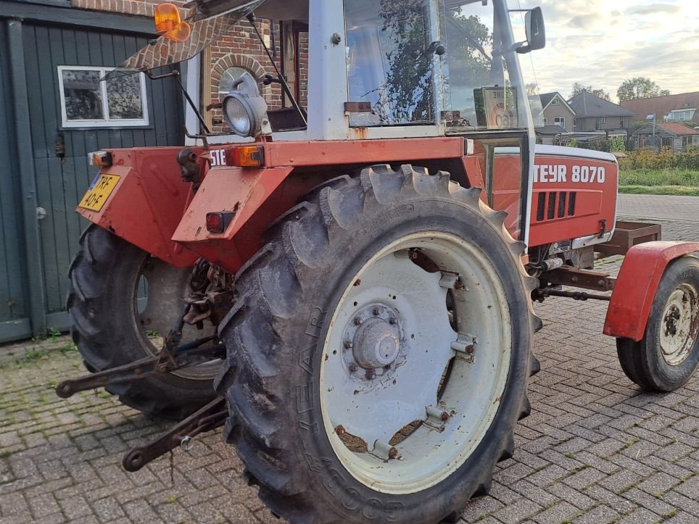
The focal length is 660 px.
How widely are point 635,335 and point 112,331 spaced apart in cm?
298

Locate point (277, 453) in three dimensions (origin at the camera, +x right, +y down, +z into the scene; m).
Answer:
(-0.25, 0.65, 2.26)

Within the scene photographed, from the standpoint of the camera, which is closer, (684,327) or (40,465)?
(40,465)

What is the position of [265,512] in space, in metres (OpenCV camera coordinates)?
(-0.38, 1.13, 3.01)

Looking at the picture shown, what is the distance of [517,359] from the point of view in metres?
2.99

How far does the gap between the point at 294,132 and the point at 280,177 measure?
0.71m

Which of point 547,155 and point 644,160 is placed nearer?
point 547,155

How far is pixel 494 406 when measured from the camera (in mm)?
2945

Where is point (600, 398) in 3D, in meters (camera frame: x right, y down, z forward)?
(1.59, 0.87, 4.19)

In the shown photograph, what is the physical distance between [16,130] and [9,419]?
264cm

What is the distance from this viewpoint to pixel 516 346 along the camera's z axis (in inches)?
117

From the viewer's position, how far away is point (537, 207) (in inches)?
162

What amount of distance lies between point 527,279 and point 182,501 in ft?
6.27

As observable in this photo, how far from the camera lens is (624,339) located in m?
4.04

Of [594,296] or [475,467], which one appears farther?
[594,296]

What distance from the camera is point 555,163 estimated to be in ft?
13.7

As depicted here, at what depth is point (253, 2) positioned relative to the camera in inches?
125

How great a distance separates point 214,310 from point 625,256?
256 centimetres

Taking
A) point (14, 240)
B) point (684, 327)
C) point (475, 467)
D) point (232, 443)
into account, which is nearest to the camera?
point (232, 443)

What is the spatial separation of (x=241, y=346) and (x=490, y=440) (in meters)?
1.28

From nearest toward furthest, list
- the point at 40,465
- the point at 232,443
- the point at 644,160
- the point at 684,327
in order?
1. the point at 232,443
2. the point at 40,465
3. the point at 684,327
4. the point at 644,160

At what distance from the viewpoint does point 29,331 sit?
586cm

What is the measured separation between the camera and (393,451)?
2809mm
